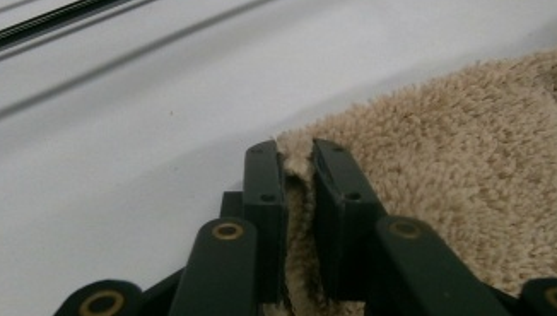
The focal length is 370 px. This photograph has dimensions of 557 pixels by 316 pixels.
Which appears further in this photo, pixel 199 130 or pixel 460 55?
pixel 460 55

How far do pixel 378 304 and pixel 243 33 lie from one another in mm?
102

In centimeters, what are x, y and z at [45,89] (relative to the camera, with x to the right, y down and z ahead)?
(-7.4, -2.2, 11.2)

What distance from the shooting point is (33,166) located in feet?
0.337

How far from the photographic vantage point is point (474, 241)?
93 mm

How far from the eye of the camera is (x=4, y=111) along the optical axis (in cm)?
10.7

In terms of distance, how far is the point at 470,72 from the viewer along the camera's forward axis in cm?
11.6

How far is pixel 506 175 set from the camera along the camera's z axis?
0.329ft

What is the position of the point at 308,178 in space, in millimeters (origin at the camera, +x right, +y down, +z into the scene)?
(7, 5, 88)

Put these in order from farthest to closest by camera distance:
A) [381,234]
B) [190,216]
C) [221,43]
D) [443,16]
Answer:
[443,16], [221,43], [190,216], [381,234]

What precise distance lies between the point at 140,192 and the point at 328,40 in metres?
0.086

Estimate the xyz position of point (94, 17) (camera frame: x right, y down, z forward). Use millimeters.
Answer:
(-64, -49, 124)

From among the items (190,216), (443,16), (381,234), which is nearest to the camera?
(381,234)

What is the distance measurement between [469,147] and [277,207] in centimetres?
6.1

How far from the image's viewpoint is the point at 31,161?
10.3 cm

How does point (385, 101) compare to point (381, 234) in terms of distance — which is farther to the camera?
point (385, 101)

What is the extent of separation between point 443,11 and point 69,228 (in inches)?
6.26

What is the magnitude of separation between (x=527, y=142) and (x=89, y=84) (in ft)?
0.429

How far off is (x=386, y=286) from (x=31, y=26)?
13.2 centimetres

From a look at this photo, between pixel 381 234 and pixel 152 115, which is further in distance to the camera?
pixel 152 115

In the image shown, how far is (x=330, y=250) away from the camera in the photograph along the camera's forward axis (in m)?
0.076

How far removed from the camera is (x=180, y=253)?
102 mm

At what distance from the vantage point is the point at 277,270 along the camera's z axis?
75 mm
